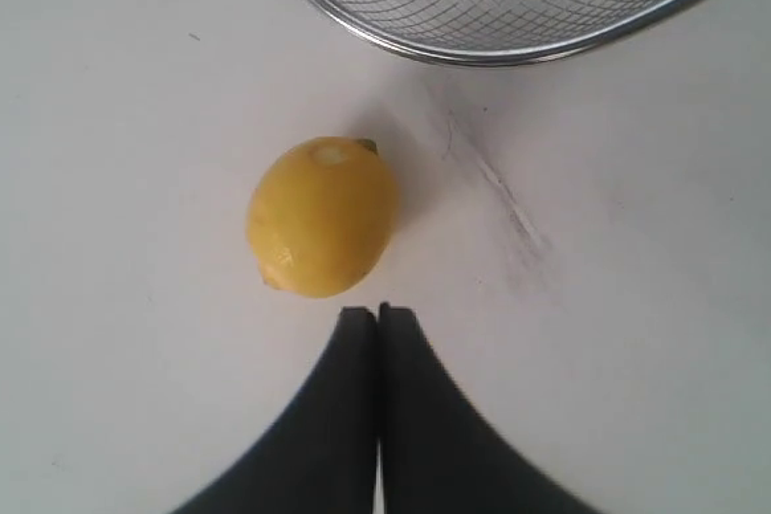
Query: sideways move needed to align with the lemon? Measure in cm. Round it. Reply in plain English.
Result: Approximately 2 cm left.
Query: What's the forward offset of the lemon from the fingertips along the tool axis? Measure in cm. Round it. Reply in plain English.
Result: 12 cm.
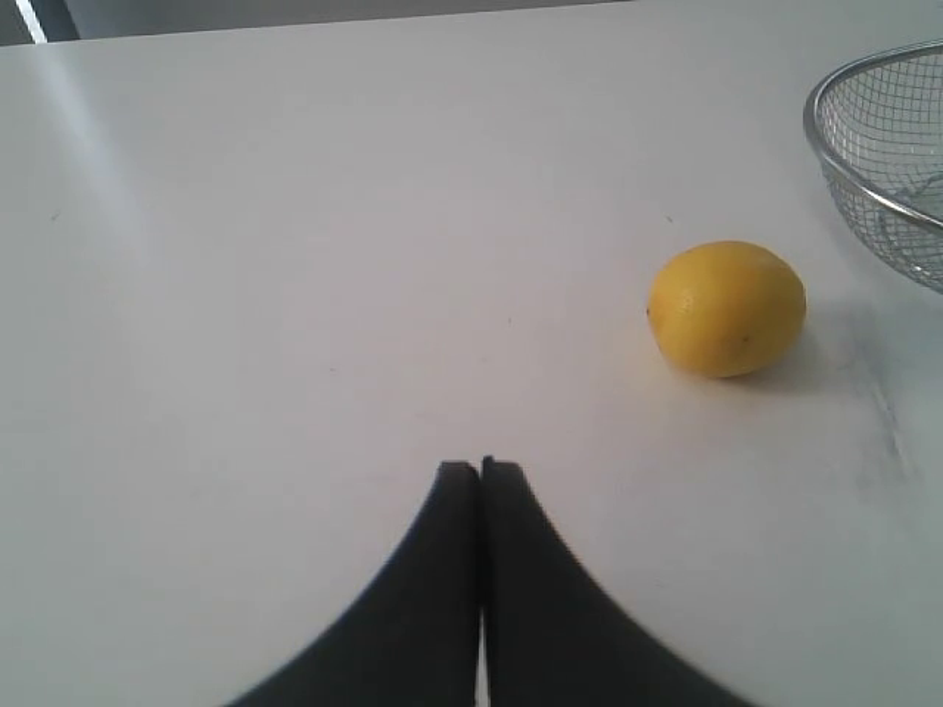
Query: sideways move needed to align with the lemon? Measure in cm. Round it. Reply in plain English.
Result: Approximately 10 cm right.
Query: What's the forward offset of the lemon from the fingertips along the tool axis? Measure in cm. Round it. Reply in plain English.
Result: 16 cm.
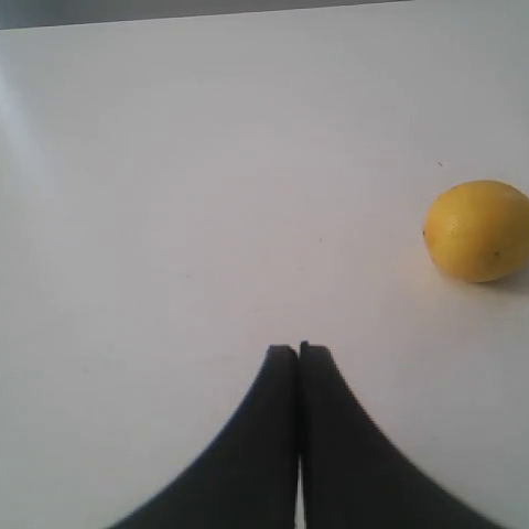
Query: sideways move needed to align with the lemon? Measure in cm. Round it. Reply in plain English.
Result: Approximately 10 cm right.
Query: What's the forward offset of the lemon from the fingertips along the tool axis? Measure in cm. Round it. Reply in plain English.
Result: 16 cm.
